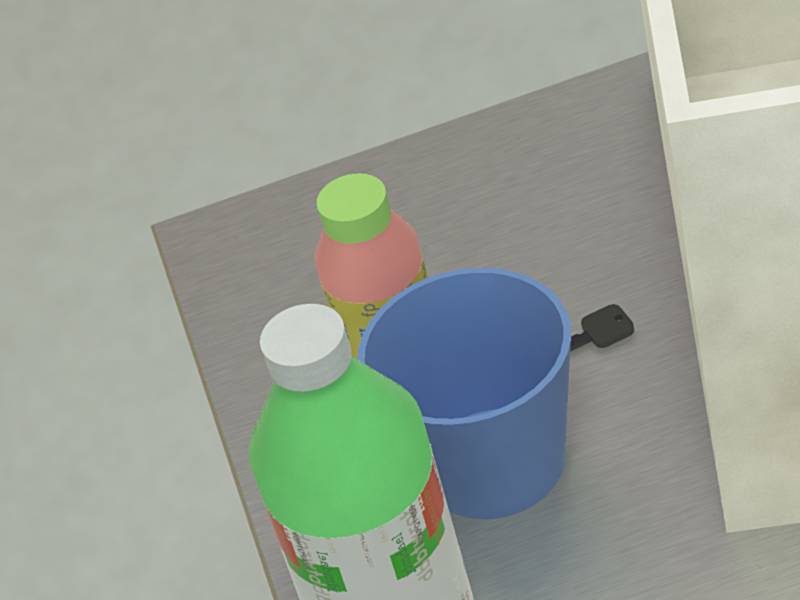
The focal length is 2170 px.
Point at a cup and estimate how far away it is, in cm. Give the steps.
Position in the image: (479, 369)
Edge pixels: (428, 278), (553, 486)
Size in pixels = √((553 − 428)² + (486 − 278)²) = 243 px
True size ≈ 10.3 cm
Distance from the camera = focal length × true size / size in pixels = 2170 × 10.3 / 243 = 92.0 cm
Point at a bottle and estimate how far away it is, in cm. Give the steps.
Position in the image: (349, 472)
Edge pixels: (259, 488), (428, 440)
Size in pixels = √((428 − 259)² + (488 − 440)²) = 176 px
True size ≈ 6.4 cm
Distance from the camera = focal length × true size / size in pixels = 2170 × 6.4 / 176 = 78.9 cm
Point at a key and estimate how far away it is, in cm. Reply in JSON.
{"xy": [603, 328], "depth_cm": 97.7}
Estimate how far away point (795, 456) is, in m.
0.854
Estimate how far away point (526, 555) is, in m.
0.898
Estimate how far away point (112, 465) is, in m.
2.147
